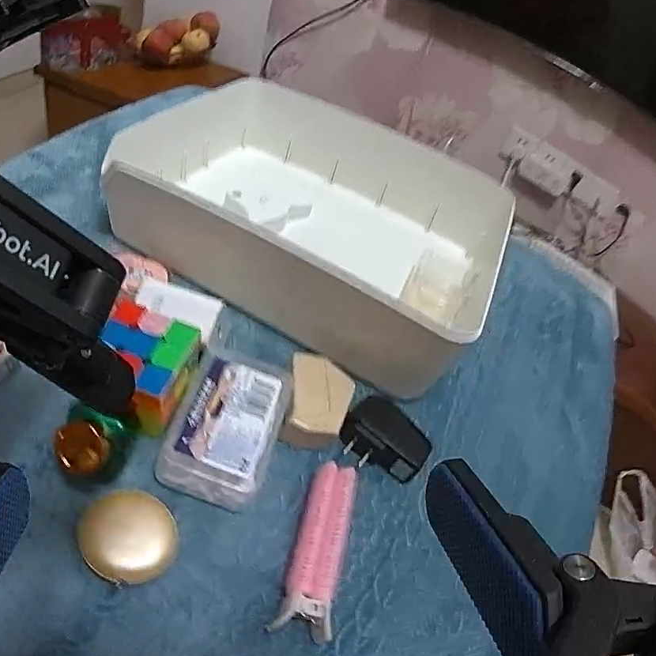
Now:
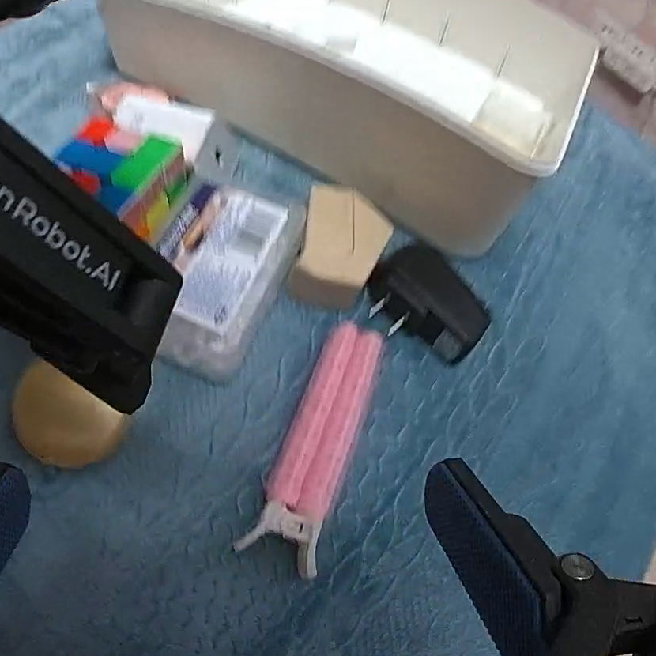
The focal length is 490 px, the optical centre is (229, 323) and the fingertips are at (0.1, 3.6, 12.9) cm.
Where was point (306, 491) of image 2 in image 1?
[316, 582]
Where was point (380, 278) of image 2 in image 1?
[349, 425]
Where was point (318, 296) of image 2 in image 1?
[304, 442]
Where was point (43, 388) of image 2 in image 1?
[104, 523]
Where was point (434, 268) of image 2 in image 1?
[387, 413]
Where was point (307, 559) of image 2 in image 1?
[324, 629]
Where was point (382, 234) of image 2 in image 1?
[348, 390]
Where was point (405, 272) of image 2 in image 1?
[367, 420]
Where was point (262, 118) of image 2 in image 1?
[244, 292]
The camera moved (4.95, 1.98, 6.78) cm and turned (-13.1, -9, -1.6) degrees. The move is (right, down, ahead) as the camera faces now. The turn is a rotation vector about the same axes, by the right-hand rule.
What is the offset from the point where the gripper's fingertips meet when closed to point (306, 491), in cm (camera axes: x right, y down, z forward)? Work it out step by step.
Same point in image 1: (316, 582)
Lens distortion: too large to triangulate
Depth by eye ~ 17.0 cm
Right of the camera ~ 2.8 cm
Down from the camera ~ 6.1 cm
From the fingertips = (right, down, depth) - fingertips = (2.8, 6.1, 17.0) - (0.1, 3.6, 12.9) = (2.7, 2.5, 4.1) cm
Between the fingers? no
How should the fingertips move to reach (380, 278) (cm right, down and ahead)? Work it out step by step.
Same point in image 1: (349, 425)
Lens distortion: small
With the camera's turn undone = (349, 425) rotated by (13.1, 9, 1.6) degrees = (430, 318)
Disparity in x = 430 - 380 = 50 px
Pixels from centre = 430 - 229 = 201 px
Depth = (focal length * move right - pixels from centre * move ahead) / disparity = (490 * 4.95 - 201 * 6.78) / 50 = (2425.5 - 1362.78) / 50 = 1062.72 / 50 = 21.3 cm
Right of the camera ~ 6.9 cm
Down from the camera ~ -2.0 cm
From the fingertips = (right, down, depth) - fingertips = (6.9, -2.0, 21.3) - (0.1, 3.6, 12.9) = (6.8, -5.6, 8.4) cm
Between the fingers? no
